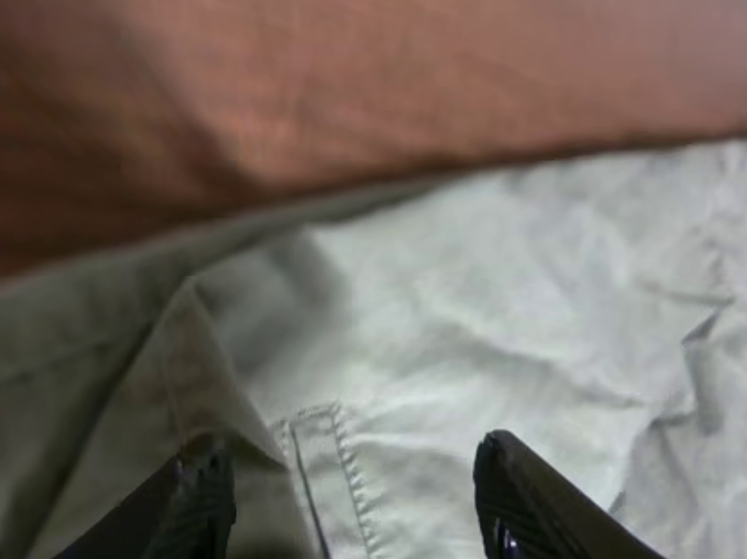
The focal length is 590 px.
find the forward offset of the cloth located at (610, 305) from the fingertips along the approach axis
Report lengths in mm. 135
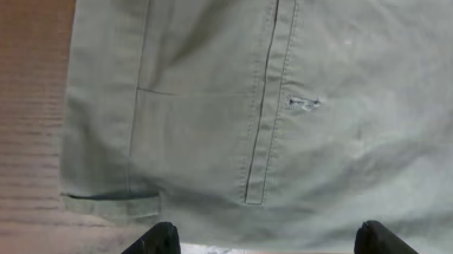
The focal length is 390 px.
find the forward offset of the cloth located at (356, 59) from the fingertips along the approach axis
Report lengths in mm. 163
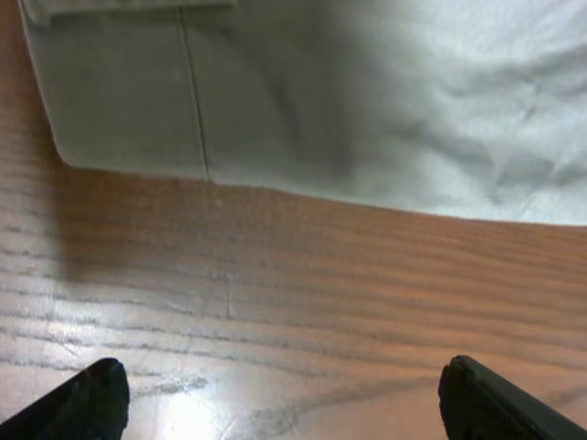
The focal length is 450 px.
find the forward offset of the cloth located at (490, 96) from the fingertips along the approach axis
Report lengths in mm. 108
